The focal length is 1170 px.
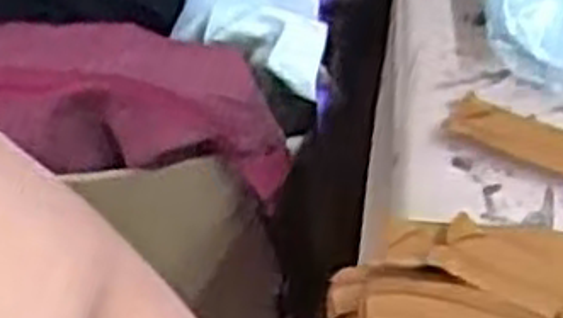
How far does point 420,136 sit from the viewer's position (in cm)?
54.2

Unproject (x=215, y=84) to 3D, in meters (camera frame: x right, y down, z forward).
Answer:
(-0.038, -0.044, 0.691)

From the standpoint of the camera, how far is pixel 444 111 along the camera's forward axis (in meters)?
0.551

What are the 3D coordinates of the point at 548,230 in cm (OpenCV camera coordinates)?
(11.3, 3.1, 48.9)

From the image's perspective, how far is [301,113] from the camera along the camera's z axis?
72.1 cm

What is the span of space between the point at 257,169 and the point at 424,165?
0.171 metres

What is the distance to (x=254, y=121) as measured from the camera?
2.241 ft

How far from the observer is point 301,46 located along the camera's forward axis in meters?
0.695

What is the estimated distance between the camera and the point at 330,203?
69.4 centimetres

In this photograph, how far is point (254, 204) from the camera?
70.0 centimetres

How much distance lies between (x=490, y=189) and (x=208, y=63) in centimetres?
24.7

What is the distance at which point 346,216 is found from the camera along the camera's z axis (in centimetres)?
69.2

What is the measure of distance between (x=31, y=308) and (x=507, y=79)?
0.353 metres

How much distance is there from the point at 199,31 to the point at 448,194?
0.926ft

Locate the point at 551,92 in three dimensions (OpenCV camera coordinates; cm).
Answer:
(13.1, -3.2, 55.9)

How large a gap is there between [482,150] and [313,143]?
0.204m

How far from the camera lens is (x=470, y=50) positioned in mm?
588
